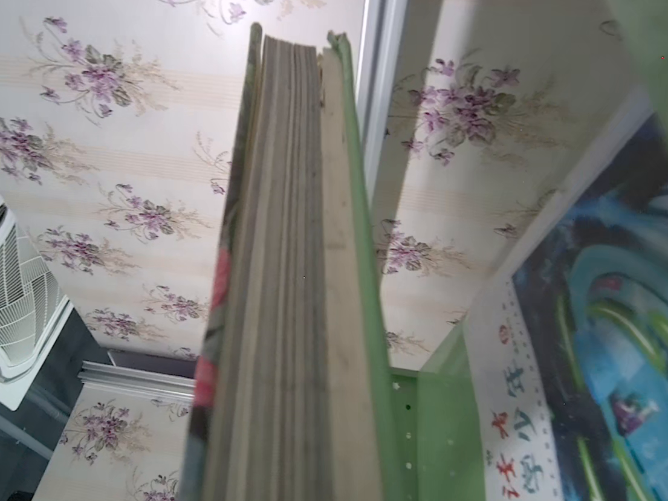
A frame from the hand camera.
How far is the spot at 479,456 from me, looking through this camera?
~0.290 metres.
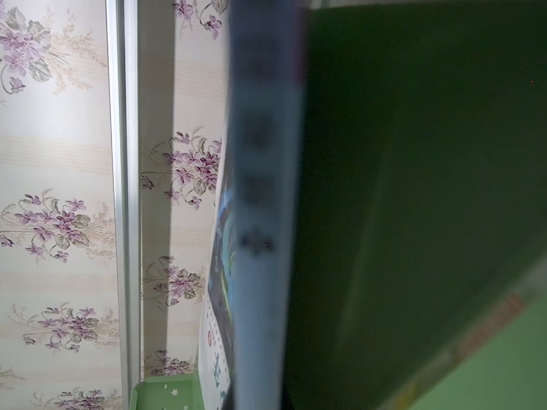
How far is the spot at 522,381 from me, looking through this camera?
~0.179 metres.
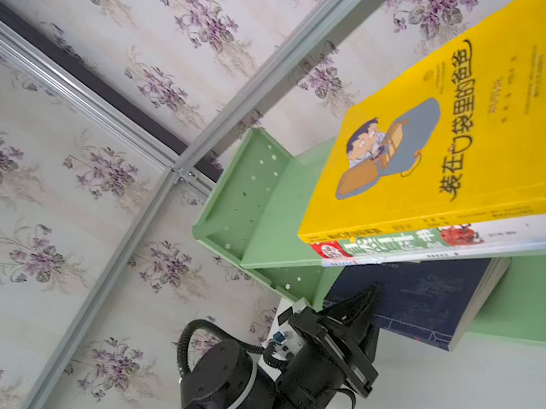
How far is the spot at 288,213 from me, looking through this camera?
~0.508 metres.
